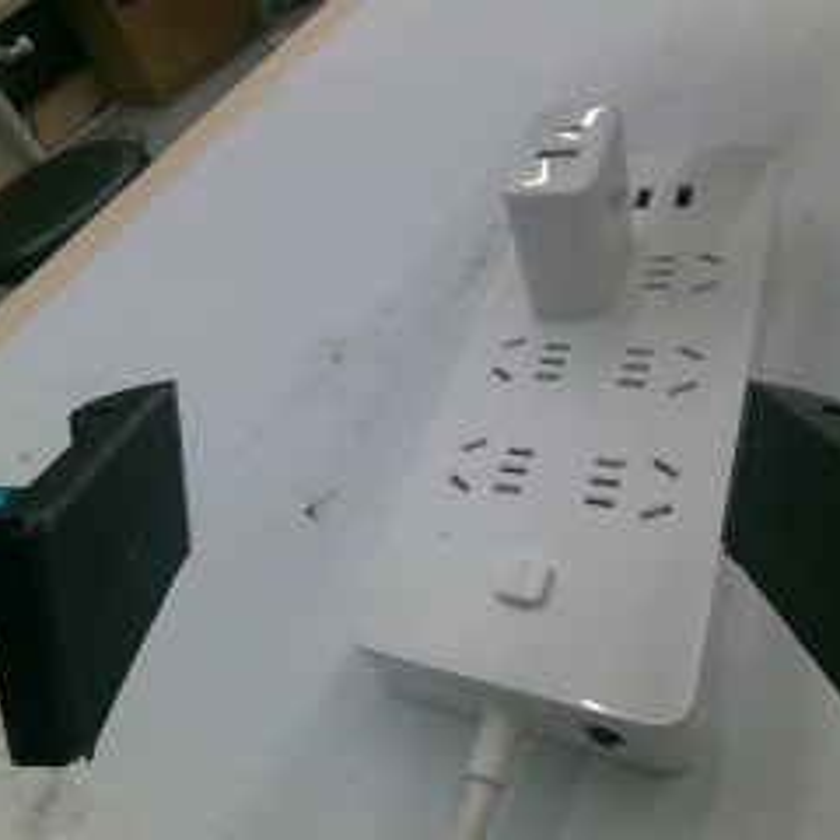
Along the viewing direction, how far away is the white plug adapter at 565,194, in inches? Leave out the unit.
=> 8.3
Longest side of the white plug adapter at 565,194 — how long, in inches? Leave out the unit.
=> 2.5
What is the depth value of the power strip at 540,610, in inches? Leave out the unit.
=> 7.2
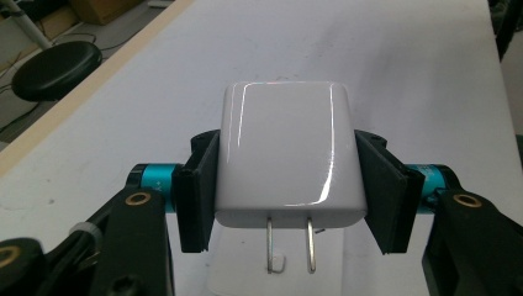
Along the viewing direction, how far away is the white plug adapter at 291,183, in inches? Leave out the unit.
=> 3.4
